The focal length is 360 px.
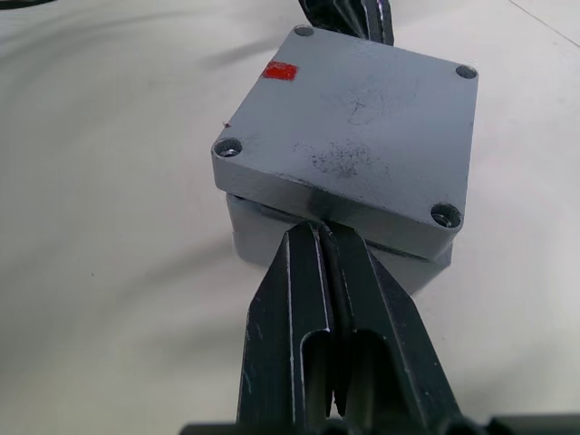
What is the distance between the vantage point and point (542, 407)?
115 millimetres

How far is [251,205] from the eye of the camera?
111mm

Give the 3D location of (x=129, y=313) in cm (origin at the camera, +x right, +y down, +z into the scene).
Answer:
(-5.8, 3.6, 12.7)

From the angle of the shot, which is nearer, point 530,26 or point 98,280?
point 98,280

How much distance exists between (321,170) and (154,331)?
82 mm

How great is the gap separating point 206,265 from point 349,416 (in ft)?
0.272

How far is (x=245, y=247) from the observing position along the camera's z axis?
0.455 feet

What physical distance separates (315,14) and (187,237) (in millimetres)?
108

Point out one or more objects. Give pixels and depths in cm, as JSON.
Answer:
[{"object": "box", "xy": [263, 231], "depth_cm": 12.1}]

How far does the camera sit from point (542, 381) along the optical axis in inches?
4.67

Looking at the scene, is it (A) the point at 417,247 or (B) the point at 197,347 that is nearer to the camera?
(A) the point at 417,247

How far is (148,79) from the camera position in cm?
19.3

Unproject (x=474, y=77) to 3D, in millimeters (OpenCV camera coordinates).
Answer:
(66, -49, 124)

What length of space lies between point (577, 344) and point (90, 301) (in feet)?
0.582

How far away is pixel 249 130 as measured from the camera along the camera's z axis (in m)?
0.101

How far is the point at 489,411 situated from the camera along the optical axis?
113 mm

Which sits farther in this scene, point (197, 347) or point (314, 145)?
point (197, 347)

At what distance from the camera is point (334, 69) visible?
0.396 ft
